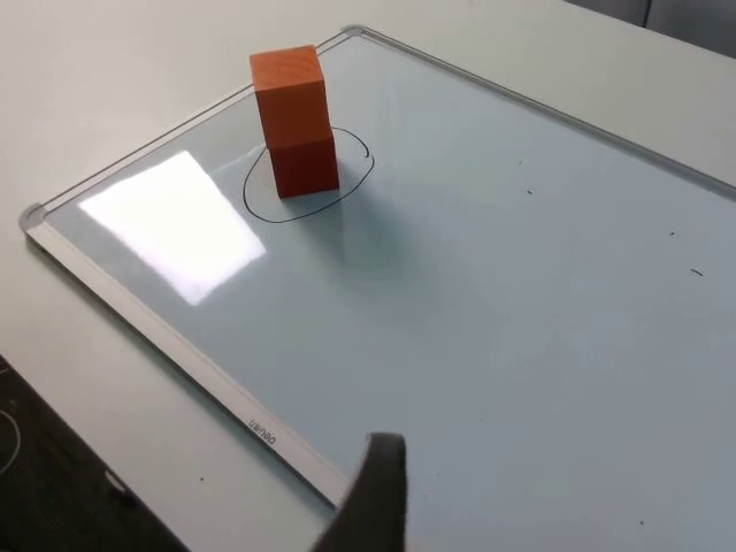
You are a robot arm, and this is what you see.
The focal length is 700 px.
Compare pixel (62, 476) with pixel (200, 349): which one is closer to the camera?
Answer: pixel (200, 349)
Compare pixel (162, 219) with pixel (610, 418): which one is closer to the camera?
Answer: pixel (610, 418)
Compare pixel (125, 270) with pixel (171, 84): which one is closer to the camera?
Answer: pixel (125, 270)
